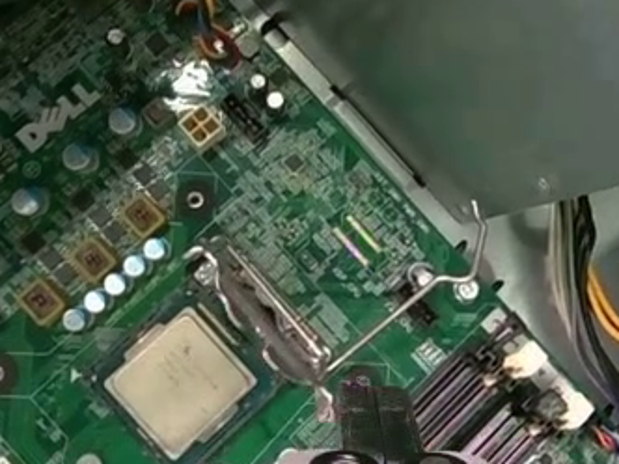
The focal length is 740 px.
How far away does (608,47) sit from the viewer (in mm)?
109

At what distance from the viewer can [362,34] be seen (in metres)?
0.190

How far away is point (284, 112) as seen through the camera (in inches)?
9.08

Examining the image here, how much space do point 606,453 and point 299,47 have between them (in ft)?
0.532

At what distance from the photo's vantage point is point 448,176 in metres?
0.218

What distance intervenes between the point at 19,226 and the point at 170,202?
45mm

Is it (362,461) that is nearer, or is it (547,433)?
(362,461)

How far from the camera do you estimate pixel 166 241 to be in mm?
225

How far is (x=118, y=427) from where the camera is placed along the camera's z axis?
0.220 meters

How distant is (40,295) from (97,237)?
0.075 ft

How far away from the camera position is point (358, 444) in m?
0.134

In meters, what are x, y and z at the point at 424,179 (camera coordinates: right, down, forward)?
(0.038, -0.017, 0.239)

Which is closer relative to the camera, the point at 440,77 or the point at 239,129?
the point at 440,77

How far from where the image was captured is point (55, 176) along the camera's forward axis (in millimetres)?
224

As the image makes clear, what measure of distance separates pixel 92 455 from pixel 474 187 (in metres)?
0.133

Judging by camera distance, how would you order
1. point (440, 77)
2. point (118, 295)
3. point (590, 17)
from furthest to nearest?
point (118, 295)
point (440, 77)
point (590, 17)

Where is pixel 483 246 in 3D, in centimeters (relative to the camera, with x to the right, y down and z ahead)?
(5.8, 0.5, 24.2)
